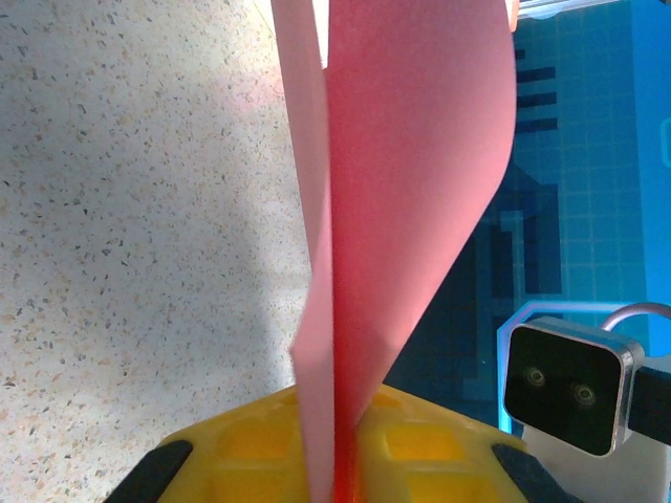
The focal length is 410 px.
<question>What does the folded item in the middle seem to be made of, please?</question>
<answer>It seems to be made of paper or thin card.</answer>
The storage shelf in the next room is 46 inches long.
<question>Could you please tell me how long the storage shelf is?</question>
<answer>The storage shelf is 46 inches long.</answer>
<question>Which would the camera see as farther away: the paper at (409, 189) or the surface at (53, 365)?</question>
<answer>the surface at (53, 365)</answer>
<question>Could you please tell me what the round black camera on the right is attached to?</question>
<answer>The black-fronted device is actually square-shaped.</answer>
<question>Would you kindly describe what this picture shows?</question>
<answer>A gripper with yellow fingers holds a folded pinkish-red sheet above a pale speckled surface, with a blue gridded mat and a small black-fronted device on the right.</answer>
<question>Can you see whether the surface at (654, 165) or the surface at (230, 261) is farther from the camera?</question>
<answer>the surface at (654, 165)</answer>
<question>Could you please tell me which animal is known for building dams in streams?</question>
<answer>Beavers are known for building dams in streams.</answer>
